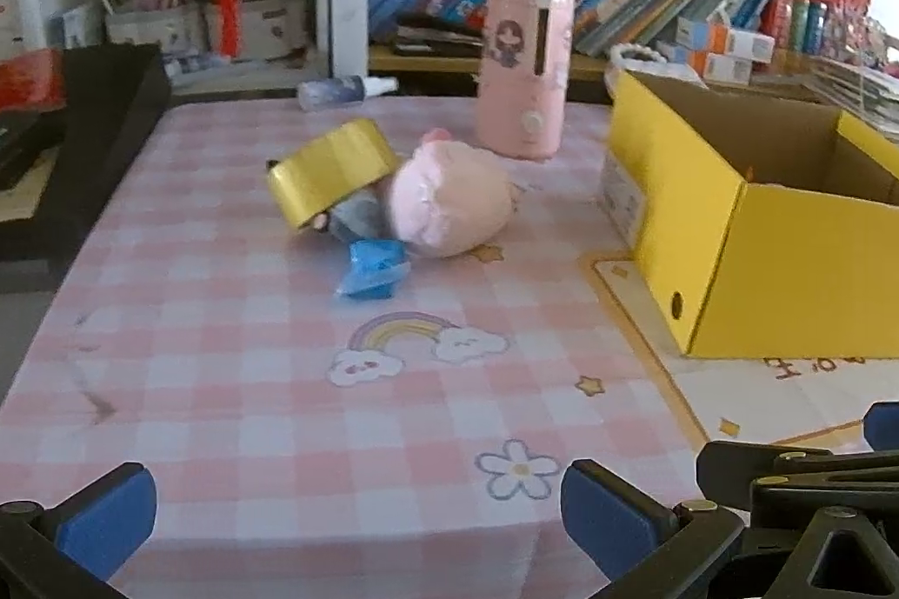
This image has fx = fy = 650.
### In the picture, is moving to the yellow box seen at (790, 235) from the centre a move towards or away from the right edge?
Towards.

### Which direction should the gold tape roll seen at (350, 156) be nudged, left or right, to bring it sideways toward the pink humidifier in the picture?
Right.

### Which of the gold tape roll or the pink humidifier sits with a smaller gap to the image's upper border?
The pink humidifier.

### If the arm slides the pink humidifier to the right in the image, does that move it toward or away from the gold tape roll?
Away from.

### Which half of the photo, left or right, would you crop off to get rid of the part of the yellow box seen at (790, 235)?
Right.

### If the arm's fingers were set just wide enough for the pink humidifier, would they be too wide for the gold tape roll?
Yes.

